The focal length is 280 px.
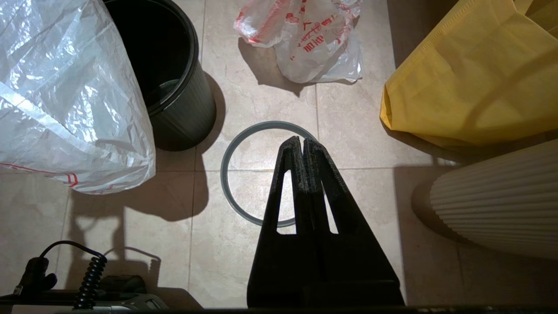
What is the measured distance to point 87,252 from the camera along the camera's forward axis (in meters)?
0.649

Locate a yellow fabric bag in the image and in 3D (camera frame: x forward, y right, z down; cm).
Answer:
(470, 78), at (46.4, 32.0, -13.4)

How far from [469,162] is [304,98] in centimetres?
44.0

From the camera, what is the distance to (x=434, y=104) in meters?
0.547

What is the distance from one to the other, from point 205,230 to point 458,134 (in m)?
0.582

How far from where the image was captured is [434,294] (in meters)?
0.619

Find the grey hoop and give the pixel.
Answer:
[230,148]

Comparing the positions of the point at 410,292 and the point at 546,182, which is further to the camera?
the point at 410,292

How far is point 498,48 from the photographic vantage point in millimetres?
397

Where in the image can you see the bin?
(174, 87)

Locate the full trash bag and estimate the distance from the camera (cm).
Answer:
[304, 39], 54.0 cm

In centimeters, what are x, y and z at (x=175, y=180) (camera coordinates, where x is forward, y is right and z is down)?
(68.5, -25.5, 5.5)

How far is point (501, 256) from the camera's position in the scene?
2.094 ft

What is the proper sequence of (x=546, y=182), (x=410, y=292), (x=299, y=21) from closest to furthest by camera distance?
(x=546, y=182)
(x=299, y=21)
(x=410, y=292)

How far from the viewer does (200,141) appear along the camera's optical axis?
701 millimetres

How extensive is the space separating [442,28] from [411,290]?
0.540 m

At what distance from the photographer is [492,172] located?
42.3 centimetres

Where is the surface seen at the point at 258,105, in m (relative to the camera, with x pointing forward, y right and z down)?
(0.723, -0.055, -0.136)

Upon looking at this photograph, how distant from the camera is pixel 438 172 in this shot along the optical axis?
681 millimetres

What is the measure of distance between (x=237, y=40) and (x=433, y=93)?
0.507m
